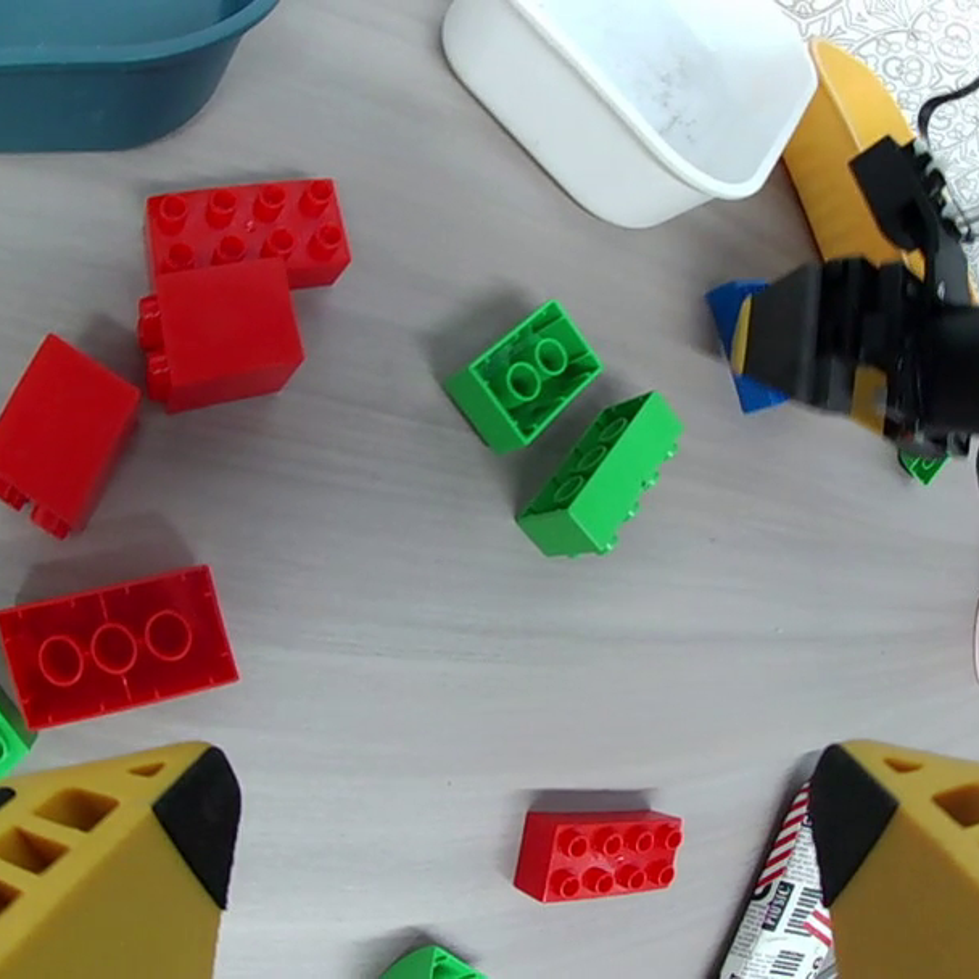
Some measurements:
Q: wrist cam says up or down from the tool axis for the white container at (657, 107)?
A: up
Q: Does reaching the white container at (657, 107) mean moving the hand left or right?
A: right
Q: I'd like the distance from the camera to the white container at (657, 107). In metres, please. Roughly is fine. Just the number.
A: 0.33
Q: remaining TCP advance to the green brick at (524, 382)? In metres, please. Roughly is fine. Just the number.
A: 0.16
